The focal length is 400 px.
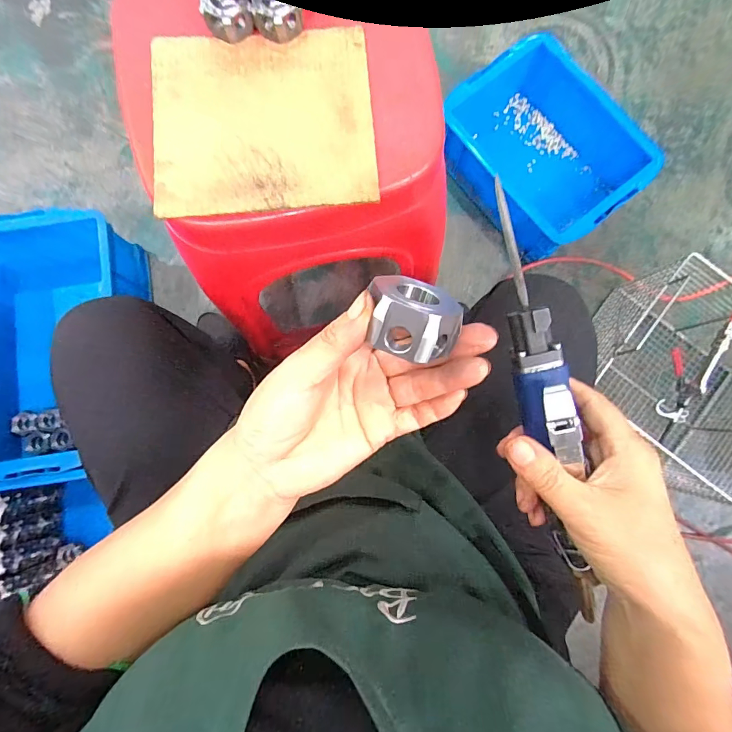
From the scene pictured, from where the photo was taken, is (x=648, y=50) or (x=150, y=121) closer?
(x=150, y=121)

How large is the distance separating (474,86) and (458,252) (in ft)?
1.040

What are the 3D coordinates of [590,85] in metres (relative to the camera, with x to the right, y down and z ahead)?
(0.462, -0.579, 0.832)

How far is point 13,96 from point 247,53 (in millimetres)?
955

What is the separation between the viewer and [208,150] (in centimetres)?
36.8

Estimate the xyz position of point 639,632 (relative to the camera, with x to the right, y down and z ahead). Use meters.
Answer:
(0.154, 0.150, 0.227)

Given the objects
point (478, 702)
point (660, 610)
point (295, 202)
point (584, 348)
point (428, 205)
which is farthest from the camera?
point (428, 205)

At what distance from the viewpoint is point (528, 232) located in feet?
2.644

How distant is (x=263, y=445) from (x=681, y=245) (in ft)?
3.486

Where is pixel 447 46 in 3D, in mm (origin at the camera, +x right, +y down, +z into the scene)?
(192, -752, 947)

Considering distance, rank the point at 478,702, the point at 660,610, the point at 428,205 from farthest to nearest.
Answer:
the point at 428,205 → the point at 660,610 → the point at 478,702

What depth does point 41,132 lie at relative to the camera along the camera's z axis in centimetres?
91.5

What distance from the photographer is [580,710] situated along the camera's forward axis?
0.206 m

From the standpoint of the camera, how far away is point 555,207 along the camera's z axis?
36.08 inches

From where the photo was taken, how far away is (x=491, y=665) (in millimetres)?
210

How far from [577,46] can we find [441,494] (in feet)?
3.772

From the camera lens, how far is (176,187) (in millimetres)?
360

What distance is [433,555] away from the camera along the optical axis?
330mm

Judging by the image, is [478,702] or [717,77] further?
[717,77]

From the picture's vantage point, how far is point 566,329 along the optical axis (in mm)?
399

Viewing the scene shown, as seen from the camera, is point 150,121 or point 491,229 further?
point 491,229

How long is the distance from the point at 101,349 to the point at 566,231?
31.41 inches

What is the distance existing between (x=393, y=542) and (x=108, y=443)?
0.966 ft
